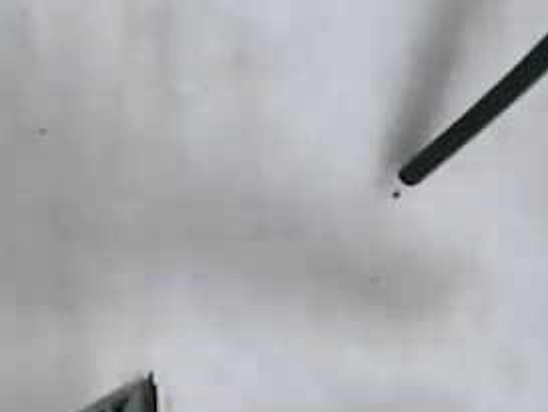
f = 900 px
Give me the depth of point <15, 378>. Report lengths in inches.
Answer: 5.6 in.
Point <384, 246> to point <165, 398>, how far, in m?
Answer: 0.042 m.
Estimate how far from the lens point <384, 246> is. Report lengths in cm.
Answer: 13.6 cm.
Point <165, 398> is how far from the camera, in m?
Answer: 0.143 m.
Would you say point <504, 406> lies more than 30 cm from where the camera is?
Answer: No.
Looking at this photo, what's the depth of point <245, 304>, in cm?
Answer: 13.8 cm.
